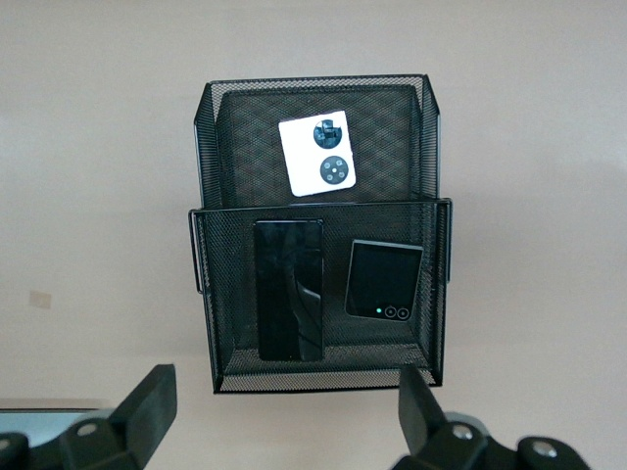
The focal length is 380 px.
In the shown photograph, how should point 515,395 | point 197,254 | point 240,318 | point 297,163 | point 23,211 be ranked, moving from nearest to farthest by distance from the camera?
point 197,254, point 297,163, point 240,318, point 23,211, point 515,395

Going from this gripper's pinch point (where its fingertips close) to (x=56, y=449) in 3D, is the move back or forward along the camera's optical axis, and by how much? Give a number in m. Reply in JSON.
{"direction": "back", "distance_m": 0.063}

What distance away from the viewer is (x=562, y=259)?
537mm

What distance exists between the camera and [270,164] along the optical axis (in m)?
0.505

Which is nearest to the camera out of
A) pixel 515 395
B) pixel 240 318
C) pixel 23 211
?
pixel 240 318

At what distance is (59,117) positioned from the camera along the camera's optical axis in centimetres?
49.3

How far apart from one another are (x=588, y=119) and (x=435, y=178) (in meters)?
0.282

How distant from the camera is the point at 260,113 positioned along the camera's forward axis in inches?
19.35

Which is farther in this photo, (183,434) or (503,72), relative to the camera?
(183,434)

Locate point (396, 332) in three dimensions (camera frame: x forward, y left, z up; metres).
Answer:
(0.528, -0.112, -0.134)

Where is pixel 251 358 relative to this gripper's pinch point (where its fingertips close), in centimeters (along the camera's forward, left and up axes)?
(28.9, 6.7, -8.7)

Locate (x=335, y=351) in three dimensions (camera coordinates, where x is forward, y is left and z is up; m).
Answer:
(0.475, -0.025, -0.144)

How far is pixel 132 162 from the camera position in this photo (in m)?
0.505

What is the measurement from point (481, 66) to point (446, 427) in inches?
19.63

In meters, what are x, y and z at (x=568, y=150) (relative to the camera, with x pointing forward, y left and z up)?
(0.507, -0.341, 0.117)

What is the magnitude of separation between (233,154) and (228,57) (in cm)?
12.2

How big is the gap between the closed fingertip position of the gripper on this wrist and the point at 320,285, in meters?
0.232

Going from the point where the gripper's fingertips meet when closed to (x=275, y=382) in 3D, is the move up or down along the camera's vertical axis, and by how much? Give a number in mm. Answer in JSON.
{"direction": "down", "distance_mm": 100}

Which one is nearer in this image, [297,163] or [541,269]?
[297,163]

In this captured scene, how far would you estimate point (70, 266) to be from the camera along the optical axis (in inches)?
20.97

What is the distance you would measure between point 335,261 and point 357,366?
0.127 metres

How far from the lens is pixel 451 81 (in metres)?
0.488

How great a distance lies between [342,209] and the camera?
387 mm

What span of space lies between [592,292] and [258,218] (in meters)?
0.498

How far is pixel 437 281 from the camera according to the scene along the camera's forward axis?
15.90 inches

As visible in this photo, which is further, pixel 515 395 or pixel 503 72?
pixel 515 395

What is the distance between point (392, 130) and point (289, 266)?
237 millimetres
